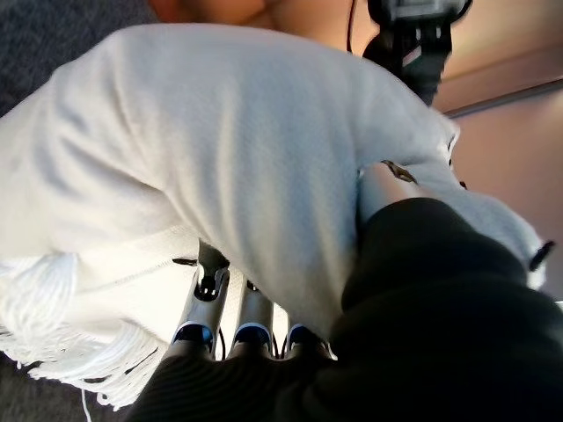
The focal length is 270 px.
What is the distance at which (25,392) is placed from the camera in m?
0.212

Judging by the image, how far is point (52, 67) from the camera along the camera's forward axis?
0.301 metres
